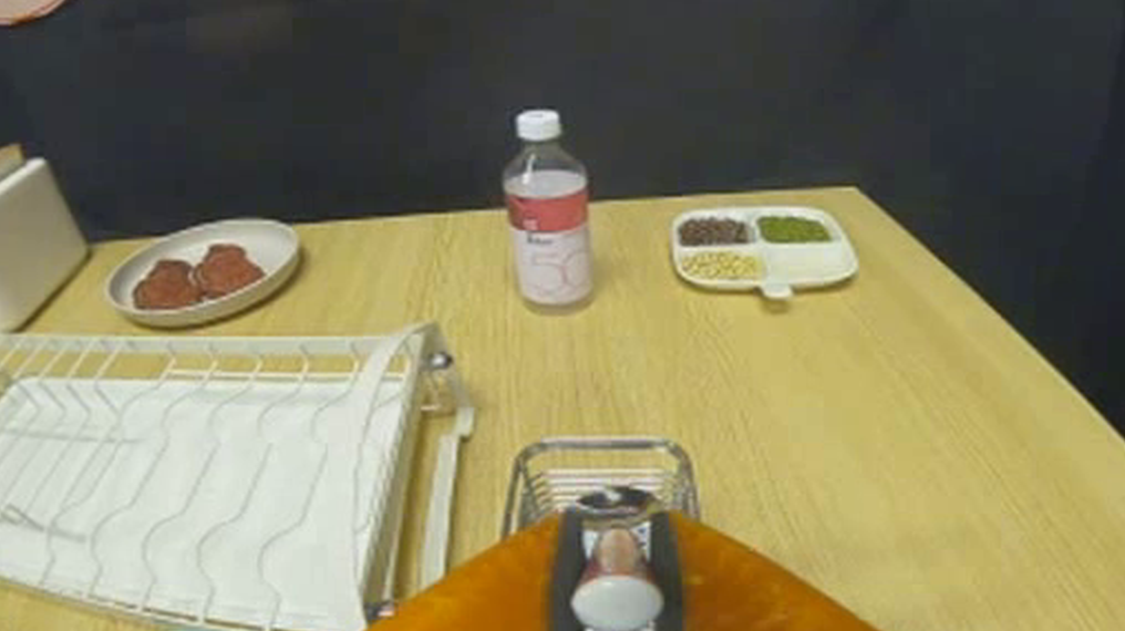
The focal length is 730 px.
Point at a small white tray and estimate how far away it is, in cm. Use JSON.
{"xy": [798, 262], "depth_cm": 58.8}
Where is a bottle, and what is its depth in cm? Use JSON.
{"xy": [541, 178], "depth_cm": 50.5}
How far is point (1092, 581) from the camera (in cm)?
28.2
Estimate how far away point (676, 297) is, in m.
0.57
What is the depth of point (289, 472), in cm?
39.4
